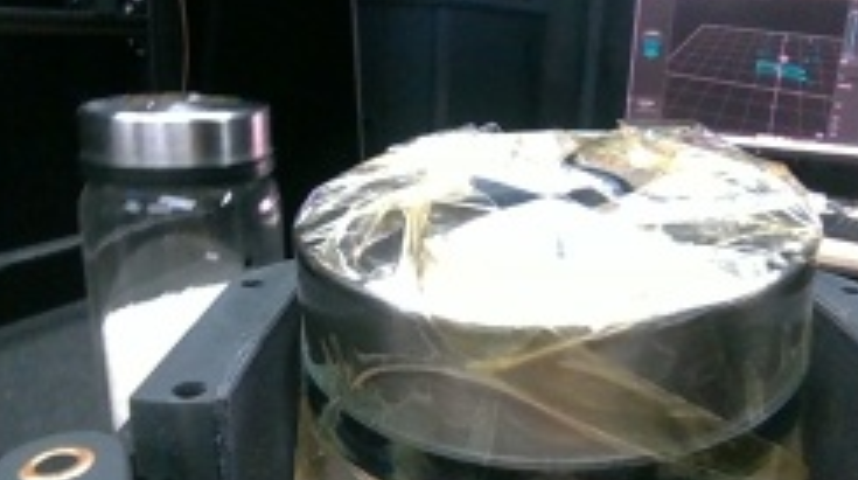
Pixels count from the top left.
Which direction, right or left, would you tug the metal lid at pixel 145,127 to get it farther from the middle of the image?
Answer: left
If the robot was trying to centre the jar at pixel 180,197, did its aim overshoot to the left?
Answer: no
